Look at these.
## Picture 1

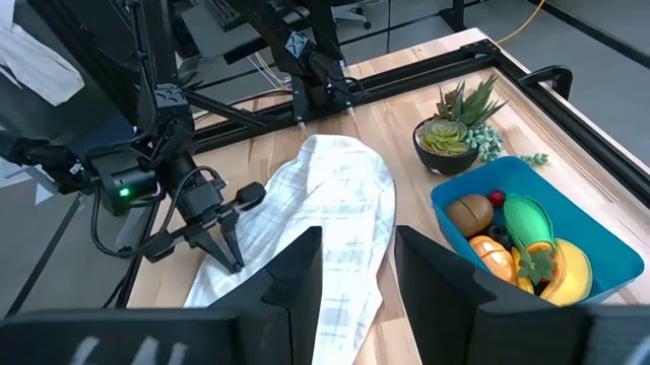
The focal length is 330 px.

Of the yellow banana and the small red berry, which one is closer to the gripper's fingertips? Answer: The yellow banana.
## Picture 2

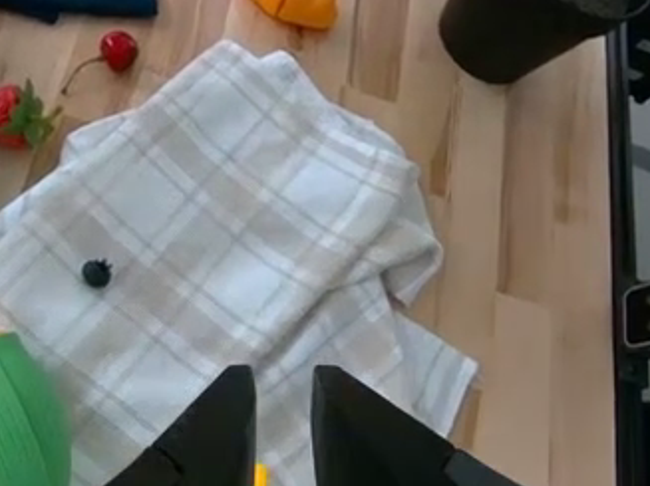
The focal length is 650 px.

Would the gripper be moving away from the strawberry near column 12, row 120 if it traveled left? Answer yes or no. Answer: No.
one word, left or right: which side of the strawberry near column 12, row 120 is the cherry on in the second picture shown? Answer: Right.
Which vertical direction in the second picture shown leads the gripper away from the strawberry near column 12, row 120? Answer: Down.
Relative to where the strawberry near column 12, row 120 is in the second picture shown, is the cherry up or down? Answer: Up.
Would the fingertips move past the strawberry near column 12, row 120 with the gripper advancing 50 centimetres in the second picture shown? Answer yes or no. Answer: Yes.
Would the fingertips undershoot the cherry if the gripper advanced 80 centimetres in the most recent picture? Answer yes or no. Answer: No.
